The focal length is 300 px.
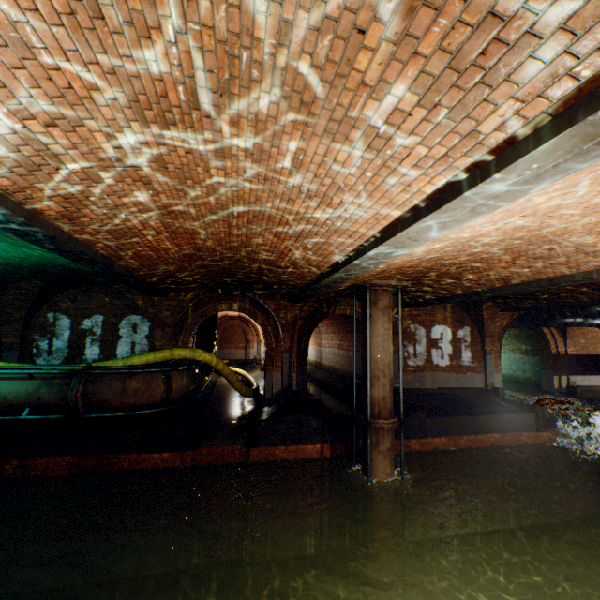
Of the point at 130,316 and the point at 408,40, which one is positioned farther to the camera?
the point at 130,316

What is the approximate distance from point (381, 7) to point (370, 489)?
970 centimetres

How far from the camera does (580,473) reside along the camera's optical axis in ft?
42.3

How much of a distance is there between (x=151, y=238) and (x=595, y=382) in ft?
72.8

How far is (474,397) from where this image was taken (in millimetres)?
14055

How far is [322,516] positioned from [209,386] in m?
9.70

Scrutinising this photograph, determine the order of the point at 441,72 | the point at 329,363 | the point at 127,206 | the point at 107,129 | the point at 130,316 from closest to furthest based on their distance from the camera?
the point at 441,72
the point at 107,129
the point at 127,206
the point at 130,316
the point at 329,363

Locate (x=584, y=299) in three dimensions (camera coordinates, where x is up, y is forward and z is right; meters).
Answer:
(0.02, 10.45, 9.91)

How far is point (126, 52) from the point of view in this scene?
1911 mm

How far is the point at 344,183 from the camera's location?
323 centimetres

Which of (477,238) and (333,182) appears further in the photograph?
(477,238)

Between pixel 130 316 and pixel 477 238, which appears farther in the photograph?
pixel 130 316

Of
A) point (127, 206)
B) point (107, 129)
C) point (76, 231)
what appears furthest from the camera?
point (76, 231)

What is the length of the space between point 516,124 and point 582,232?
413 centimetres

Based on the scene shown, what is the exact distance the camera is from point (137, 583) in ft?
28.9

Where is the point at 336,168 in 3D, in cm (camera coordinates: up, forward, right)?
(132, 300, 36)

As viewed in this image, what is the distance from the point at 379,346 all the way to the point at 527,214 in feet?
19.3

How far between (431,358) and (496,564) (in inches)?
296

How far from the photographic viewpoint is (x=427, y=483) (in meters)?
11.2

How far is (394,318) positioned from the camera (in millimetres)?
13398

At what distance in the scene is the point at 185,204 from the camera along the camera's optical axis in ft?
13.6

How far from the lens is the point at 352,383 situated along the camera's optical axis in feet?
57.7

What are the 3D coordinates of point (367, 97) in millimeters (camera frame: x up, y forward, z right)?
(1432, 2117, 480)
